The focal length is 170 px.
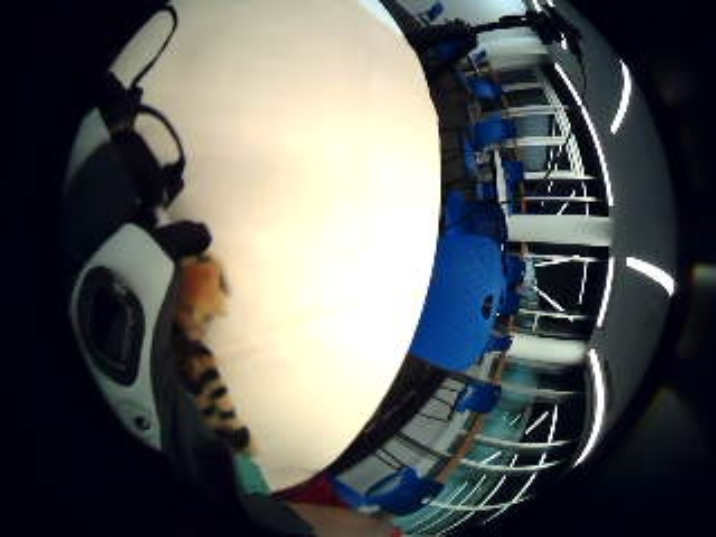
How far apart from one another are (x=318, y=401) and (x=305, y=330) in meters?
0.079

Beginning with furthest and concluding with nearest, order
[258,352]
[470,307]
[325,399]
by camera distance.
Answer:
[470,307] > [325,399] > [258,352]

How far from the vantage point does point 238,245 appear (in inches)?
3.01

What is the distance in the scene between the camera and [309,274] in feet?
0.354

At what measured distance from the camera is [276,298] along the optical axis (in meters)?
0.093

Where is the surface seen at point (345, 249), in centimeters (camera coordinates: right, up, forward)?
(-1.3, 0.7, 12.6)

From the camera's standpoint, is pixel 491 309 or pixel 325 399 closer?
pixel 325 399

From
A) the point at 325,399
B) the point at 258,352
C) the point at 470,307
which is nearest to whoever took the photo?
the point at 258,352

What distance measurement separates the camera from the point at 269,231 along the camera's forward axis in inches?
3.47

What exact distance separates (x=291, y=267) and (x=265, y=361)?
0.065 meters

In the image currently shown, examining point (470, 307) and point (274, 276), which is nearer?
point (274, 276)

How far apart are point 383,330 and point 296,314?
0.099 m

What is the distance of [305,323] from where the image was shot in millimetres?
108

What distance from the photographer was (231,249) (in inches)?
2.92

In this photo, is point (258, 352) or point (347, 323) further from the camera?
point (347, 323)

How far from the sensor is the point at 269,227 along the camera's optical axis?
88 millimetres

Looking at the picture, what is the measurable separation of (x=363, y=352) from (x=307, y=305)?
3.22 inches

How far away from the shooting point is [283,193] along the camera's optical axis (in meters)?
0.091

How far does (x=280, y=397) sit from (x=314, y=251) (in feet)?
0.372

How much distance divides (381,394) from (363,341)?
0.114 meters

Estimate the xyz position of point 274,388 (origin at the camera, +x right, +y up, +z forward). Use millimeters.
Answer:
(-64, -93, 91)

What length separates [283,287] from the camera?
0.315 ft

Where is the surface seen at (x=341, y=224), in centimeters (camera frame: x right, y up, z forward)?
(-1.6, 2.4, 12.1)
